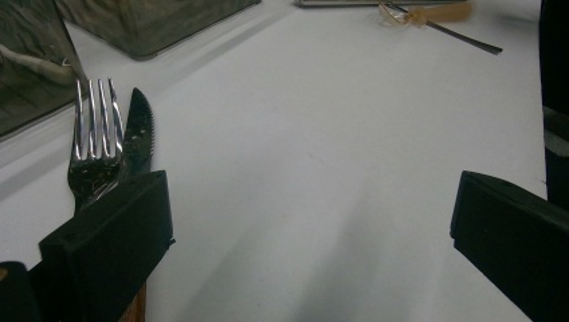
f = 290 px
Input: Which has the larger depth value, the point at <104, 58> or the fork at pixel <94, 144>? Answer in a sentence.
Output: The more distant is the point at <104, 58>.
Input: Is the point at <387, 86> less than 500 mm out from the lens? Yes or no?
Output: Yes.
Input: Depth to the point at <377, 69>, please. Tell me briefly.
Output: Roughly 239 mm from the viewpoint.
